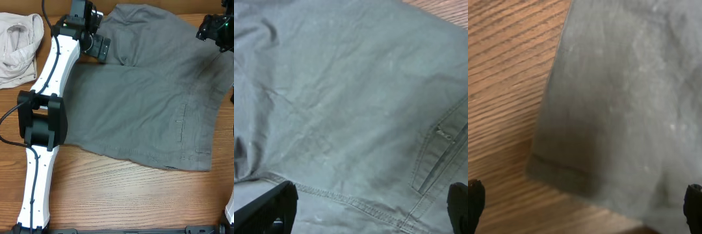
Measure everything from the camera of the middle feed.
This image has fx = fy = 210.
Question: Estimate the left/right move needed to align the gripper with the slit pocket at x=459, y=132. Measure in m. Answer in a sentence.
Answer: Taken left-right from the claw, the slit pocket at x=459, y=132 is located 0.088 metres to the right.

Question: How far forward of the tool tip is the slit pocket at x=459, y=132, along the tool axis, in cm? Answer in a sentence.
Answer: The remaining forward travel before the fingers are even with the slit pocket at x=459, y=132 is 11.6 centimetres.

